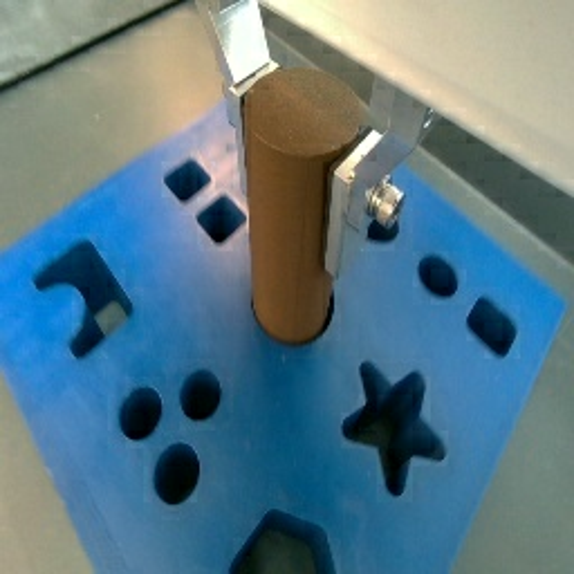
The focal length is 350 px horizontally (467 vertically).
In this image, the depth of pixel <247, 250> is roughly 19.6 centimetres.
The depth of pixel <14, 205> is 26.5 centimetres.
The distance from the camera to pixel <364, 330> is 17.8 centimetres.
Relative to the camera, pixel <514, 110> sits at a depth of 6.6 centimetres.
The 3D distance between pixel <247, 250> and pixel <514, 110> comes to 14.4 centimetres.
Of the pair pixel <418, 317> and pixel <335, 196>, the one farther out is pixel <418, 317>.
